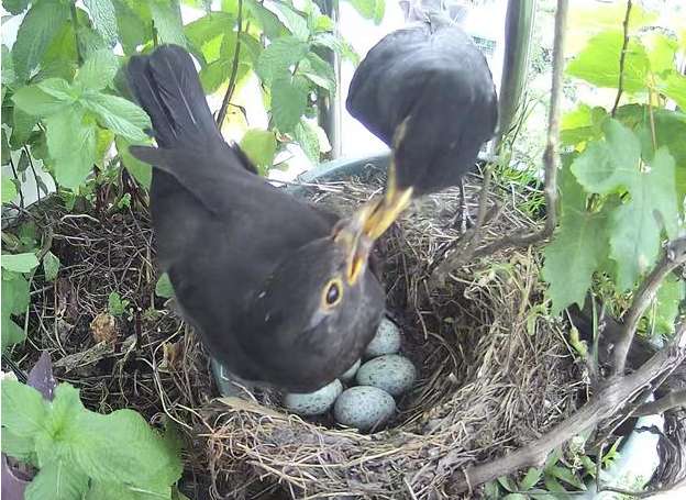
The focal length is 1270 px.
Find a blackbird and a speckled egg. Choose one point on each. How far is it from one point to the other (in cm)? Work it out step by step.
Blackbird: pixel (250, 246), depth ≈ 53.4 cm
Speckled egg: pixel (364, 408), depth ≈ 61.9 cm
Gap across the image ≈ 9.3 cm
Depth gap = 61.9 - 53.4 = 8.5 cm
Straight-line distance = √(gap across the image² + depth gap²) = √(9.3² + 8.5²) = 12.6 cm
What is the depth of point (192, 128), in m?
0.599
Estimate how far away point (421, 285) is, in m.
0.658
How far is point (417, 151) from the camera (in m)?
0.436
